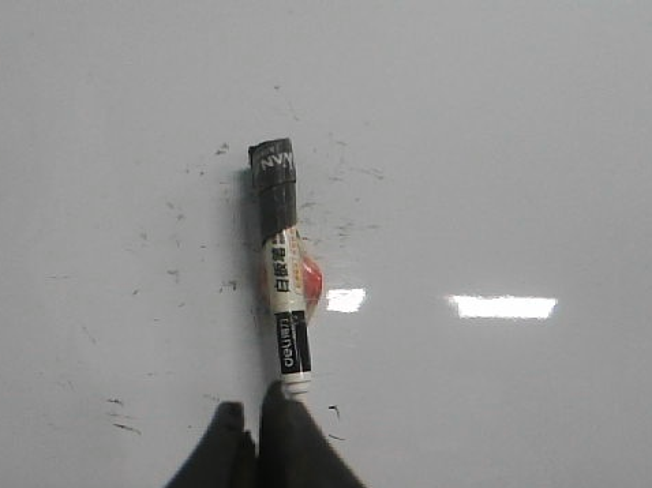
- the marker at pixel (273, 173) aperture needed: 1.7cm
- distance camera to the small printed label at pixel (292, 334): 30.1cm
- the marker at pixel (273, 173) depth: 30.5cm
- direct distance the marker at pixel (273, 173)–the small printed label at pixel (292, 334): 7.4cm
